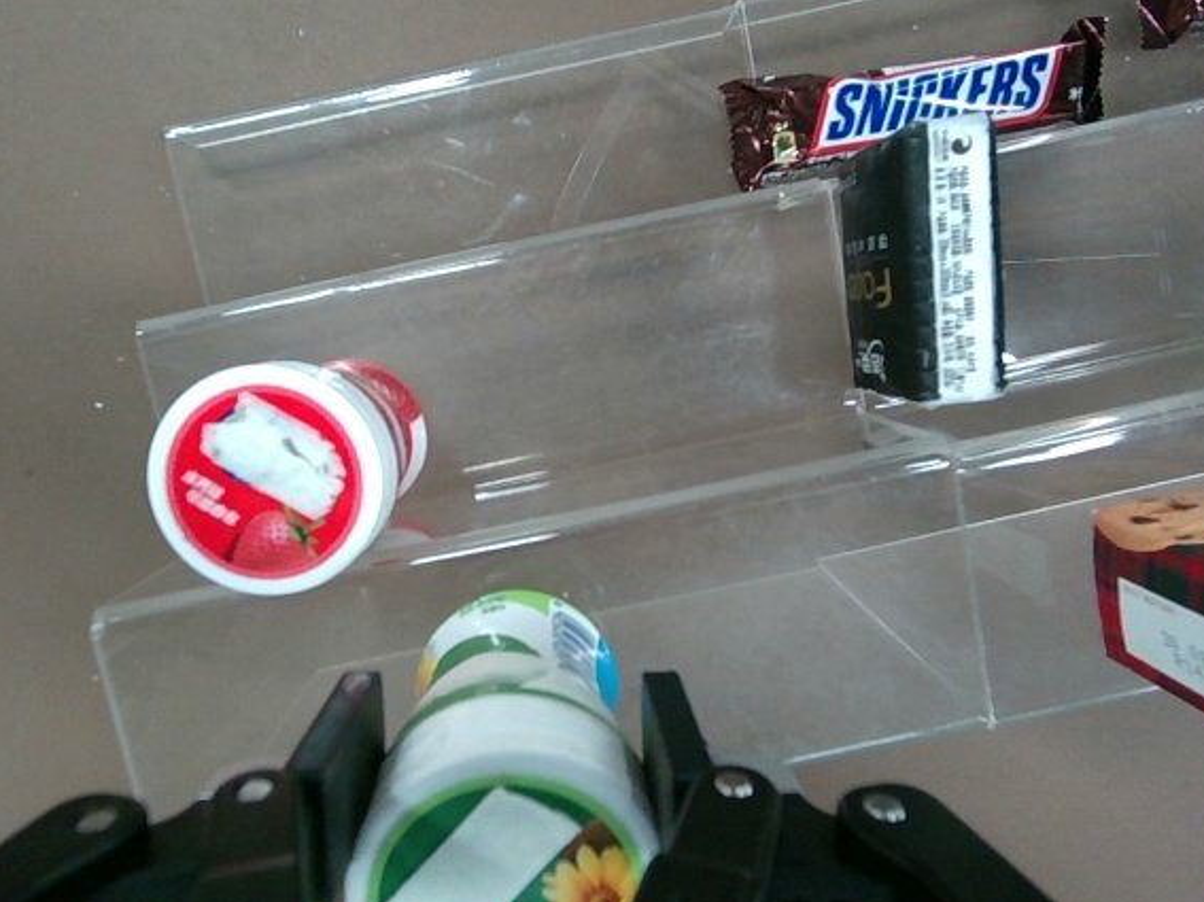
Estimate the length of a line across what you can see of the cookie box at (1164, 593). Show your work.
Real size ≈ 4.9 cm
Edge pixels: (1164, 495), (1164, 690)
Size in pixels = 690 - 495 = 195 px
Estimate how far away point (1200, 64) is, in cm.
34.1
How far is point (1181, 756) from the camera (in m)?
0.376
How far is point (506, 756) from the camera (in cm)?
13.2
